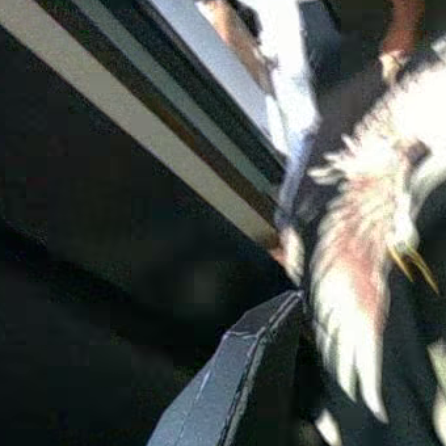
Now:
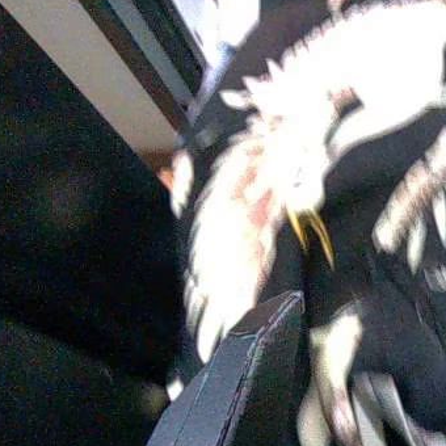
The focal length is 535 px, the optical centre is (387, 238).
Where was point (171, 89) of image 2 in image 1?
[255, 184]
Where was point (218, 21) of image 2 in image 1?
[279, 111]
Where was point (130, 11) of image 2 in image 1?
[209, 125]
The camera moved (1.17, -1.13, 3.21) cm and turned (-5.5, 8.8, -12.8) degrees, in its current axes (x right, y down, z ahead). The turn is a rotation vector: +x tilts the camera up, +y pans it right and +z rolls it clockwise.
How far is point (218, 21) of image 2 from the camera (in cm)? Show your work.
Match in image 1: (279, 111)
Lens distortion: small
Without the rotation = (279, 111) rotated by (5.5, -8.8, 12.8) degrees = (226, 17)
Disparity in x = 226 - 218 = 8 px, too small to triangulate
Depth ≈ 105.4 cm
